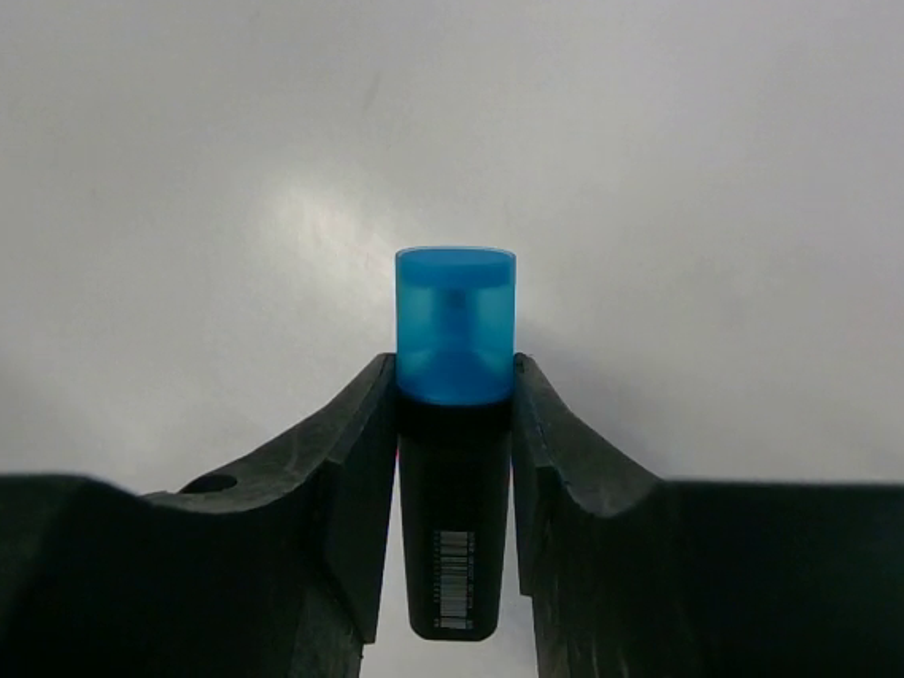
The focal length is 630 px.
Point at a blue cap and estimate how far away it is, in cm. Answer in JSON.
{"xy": [453, 289], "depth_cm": 12.9}
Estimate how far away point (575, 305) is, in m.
0.27
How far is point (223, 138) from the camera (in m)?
0.29
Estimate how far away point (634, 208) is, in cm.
27.7
